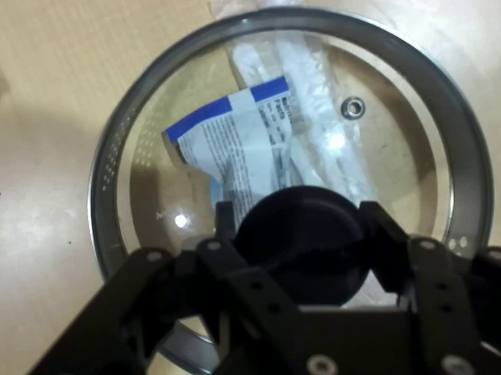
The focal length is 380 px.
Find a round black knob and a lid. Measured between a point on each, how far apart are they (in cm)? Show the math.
Round black knob: at (305, 246), depth ~ 14.6 cm
Lid: at (188, 194), depth ~ 24.5 cm
Difference in the image plane ~ 5.8 cm
Depth difference = 24.5 - 14.6 = 9.9 cm
Total distance = sqrt(difference in the image plane**2 + depth difference**2) = sqrt(5.8**2 + 9.9**2) = 11.5 cm
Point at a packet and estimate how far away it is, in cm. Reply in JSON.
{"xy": [253, 140], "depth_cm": 21.3}
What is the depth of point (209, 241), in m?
0.125
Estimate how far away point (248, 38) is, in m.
0.214
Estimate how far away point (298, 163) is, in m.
0.221
